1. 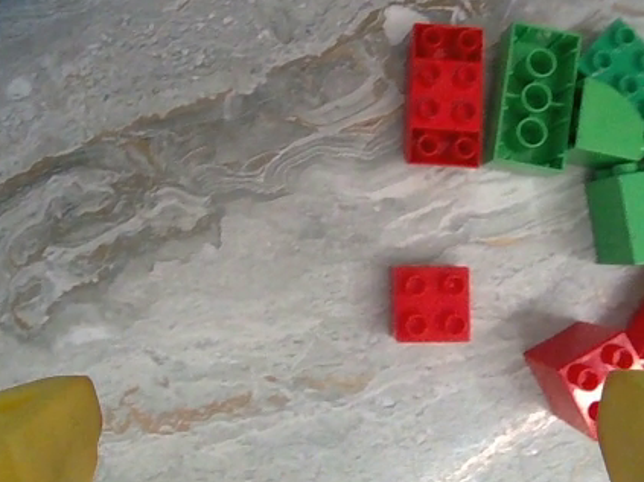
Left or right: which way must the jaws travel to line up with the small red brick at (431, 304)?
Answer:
right
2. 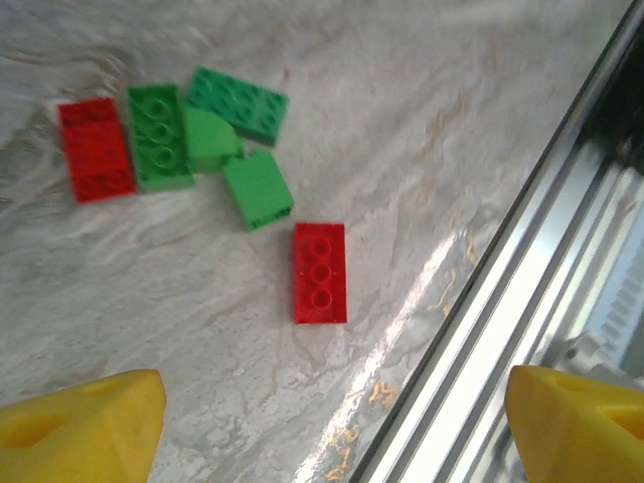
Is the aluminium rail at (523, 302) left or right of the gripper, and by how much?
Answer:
15 centimetres to the right
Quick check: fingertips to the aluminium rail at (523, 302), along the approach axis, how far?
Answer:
approximately 18 centimetres
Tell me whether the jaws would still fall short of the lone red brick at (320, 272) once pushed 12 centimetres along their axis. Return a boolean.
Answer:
true
